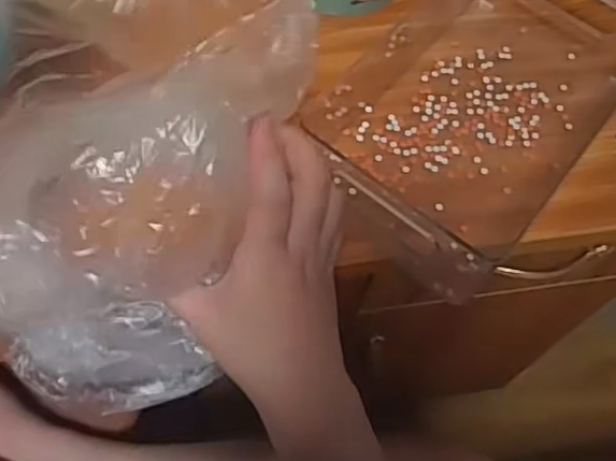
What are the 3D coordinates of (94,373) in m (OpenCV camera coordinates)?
(-0.126, 0.084, 0.398)

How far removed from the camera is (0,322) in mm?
389

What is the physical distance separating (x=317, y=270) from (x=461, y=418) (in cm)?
123.4

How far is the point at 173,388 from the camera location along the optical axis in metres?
0.424

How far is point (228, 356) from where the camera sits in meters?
0.374

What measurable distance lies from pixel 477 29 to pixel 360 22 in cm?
9.7

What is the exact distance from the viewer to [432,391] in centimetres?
105.2

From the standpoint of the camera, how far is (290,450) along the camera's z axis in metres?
0.386

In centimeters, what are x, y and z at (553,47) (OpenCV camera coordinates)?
(19.8, -14.8, 55.9)

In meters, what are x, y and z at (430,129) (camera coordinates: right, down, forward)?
(0.091, -0.075, 0.510)

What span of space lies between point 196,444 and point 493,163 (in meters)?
0.375

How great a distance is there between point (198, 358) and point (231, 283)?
8.3cm

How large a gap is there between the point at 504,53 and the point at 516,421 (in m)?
1.094

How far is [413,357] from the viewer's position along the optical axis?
988 mm

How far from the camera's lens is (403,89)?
52.6 centimetres

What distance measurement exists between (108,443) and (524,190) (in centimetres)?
44.0

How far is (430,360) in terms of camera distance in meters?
0.984

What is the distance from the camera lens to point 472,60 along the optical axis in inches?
21.42
